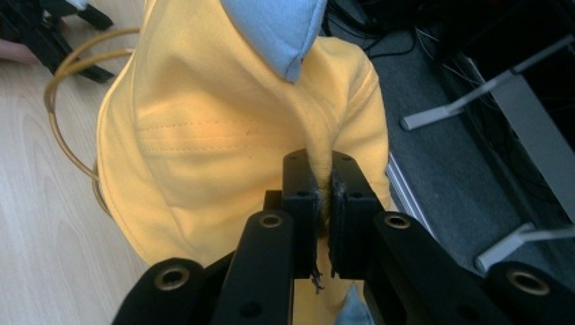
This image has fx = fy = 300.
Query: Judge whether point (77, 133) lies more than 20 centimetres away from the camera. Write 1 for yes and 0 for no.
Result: 1
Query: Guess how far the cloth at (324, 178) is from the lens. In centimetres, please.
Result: 9.7 centimetres
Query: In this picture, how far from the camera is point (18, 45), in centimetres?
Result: 35.2 centimetres
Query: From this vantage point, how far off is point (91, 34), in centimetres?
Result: 43.4 centimetres
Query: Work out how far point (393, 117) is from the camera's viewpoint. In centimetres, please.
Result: 149.8 centimetres
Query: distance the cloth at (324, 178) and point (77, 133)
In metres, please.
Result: 0.411 metres
